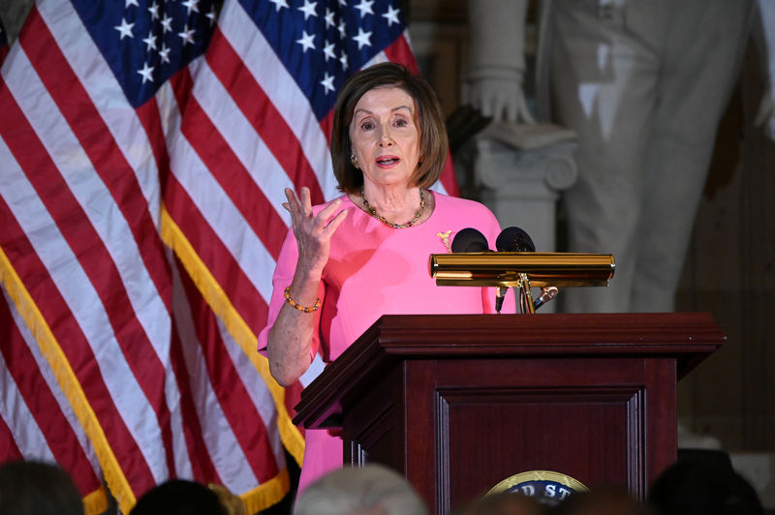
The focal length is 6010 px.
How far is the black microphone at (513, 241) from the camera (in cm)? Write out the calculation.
Opposite edges: (495, 244), (534, 244)
Real size parallel to the image plane ≈ 6.0 cm
Size in the image = 534 - 495 = 39 px
Distance = focal length * real size / size in the image = 6010 * 6.0 / 39 = 924.6 cm
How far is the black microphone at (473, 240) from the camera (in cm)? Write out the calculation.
Opposite edges: (450, 246), (488, 245)
Real size parallel to the image plane ≈ 5.9 cm
Size in the image = sqrt((488 - 450)^2 + (246 - 245)^2) = 38 px
Distance = focal length * real size / size in the image = 6010 * 5.9 / 38 = 933.1 cm
